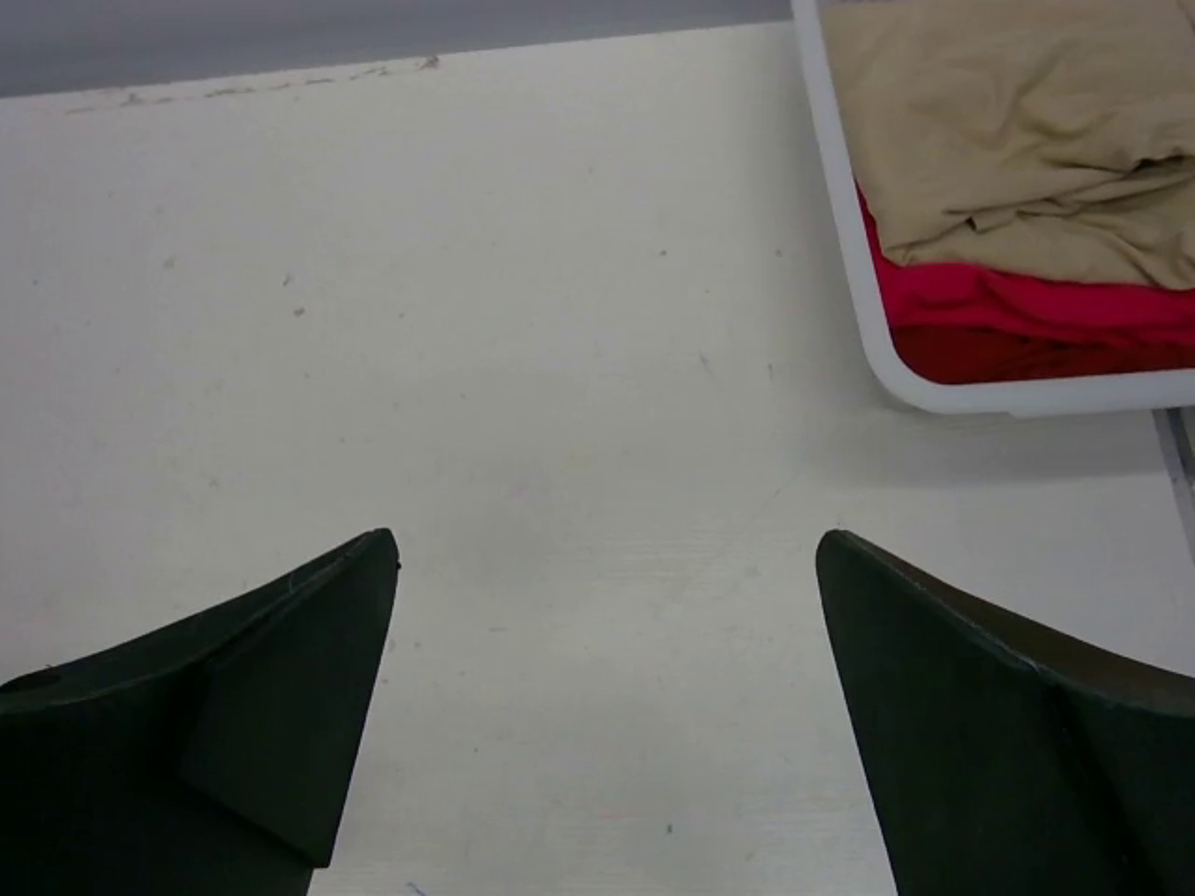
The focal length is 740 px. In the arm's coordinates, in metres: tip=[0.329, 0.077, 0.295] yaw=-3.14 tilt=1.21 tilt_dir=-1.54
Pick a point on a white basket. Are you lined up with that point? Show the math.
White basket: at (1167, 387)
Spot straight below the gripper: (650, 654)
Gap right in the picture ≈ 0.247 m
Gap up in the picture ≈ 0.112 m
Picture right, in the arm's axes = (cos(yaw), sin(yaw)) = (cos(-3.14), sin(-3.14)) = (-1.000, -0.002)
Picture up, in the arm's axes = (-sin(yaw), cos(yaw)) = (0.002, -1.000)
Move = gap right × picture right + gap up × picture up = 0.247 × (-1.000, -0.002) + 0.112 × (0.002, -1.000) = (-0.247, -0.112) m
Goal = tip + move = (0.329, 0.077) + (-0.247, -0.112) = (0.082, -0.035) m
Length of the move = √((-0.247)² + (-0.112)²) = 0.271 m
Lined up (within 0.02 m)? 0.271 ≥ 0.02, so no
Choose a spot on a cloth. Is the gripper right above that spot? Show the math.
Cloth: at (1022, 129)
Spot straight below the gripper: (650, 654)
Gap right in the picture ≈ 0.219 m
Gap up in the picture ≈ 0.283 m
Picture right, in the arm's axes = (cos(yaw), sin(yaw)) = (cos(-3.14), sin(-3.14)) = (-1.000, -0.002)
Picture up, in the arm's axes = (-sin(yaw), cos(yaw)) = (0.002, -1.000)
Move = gap right × picture right + gap up × picture up = 0.219 × (-1.000, -0.002) + 0.283 × (0.002, -1.000) = (-0.218, -0.283) m
Goal = tip + move = (0.329, 0.077) + (-0.218, -0.283) = (0.111, -0.206) m
Length of the move = √((-0.218)² + (-0.283)²) = 0.357 m
Lined up (within 0.02 m)? 0.357 ≥ 0.02, so no
